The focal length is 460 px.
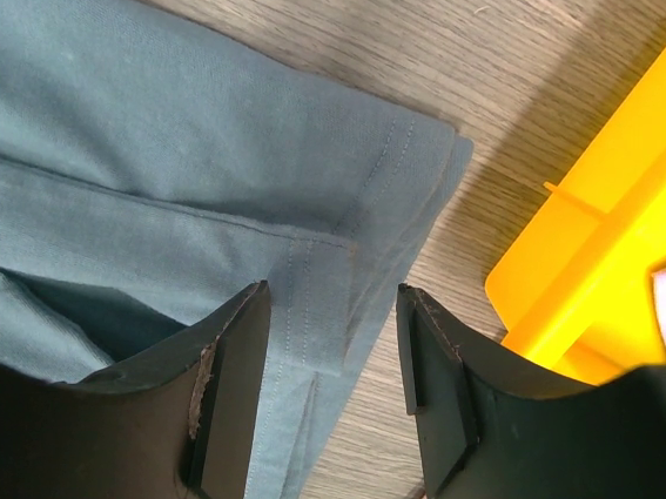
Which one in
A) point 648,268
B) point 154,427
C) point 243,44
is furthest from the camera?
point 648,268

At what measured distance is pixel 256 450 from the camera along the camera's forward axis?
0.214 m

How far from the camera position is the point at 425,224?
0.176m

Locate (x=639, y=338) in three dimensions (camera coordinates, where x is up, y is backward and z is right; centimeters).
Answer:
(-4.1, -20.7, 14.1)

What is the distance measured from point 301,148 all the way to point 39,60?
0.287 ft

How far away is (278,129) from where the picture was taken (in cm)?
15.9

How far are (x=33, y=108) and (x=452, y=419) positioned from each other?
0.522 ft

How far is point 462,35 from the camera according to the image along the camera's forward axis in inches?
6.02

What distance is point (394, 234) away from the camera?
175 mm

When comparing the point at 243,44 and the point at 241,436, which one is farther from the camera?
the point at 243,44

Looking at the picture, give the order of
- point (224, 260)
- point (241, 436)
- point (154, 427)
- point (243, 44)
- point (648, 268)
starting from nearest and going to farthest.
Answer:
point (154, 427)
point (241, 436)
point (243, 44)
point (224, 260)
point (648, 268)

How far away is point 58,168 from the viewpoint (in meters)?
0.161

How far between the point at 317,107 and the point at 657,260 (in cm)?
15.7

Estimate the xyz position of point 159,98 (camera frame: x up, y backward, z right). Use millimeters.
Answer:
(51, -153, -58)

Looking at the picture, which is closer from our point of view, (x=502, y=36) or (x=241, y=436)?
(x=241, y=436)

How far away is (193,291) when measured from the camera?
17.5cm

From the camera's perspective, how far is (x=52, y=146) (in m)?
0.156

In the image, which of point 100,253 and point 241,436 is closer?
point 241,436

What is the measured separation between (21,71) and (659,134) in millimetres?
199

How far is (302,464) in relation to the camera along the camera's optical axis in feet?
0.735

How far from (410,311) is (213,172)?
86 mm

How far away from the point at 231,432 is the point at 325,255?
0.083m

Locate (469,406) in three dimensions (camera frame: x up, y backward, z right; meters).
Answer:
(-0.025, -0.074, 0.022)
